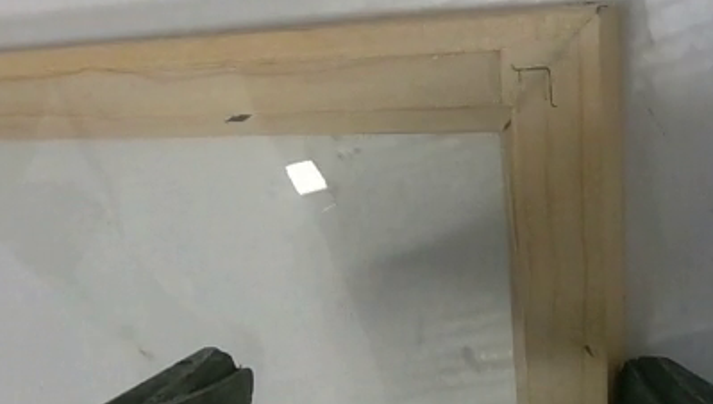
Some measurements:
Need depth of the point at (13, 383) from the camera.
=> The range from the camera to the point at (13, 383) is 24.4 cm.
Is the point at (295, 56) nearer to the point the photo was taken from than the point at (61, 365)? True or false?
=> True.
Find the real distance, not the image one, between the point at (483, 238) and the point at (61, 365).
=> Going straight from the point at (483, 238) to the point at (61, 365) covers 14.0 cm.
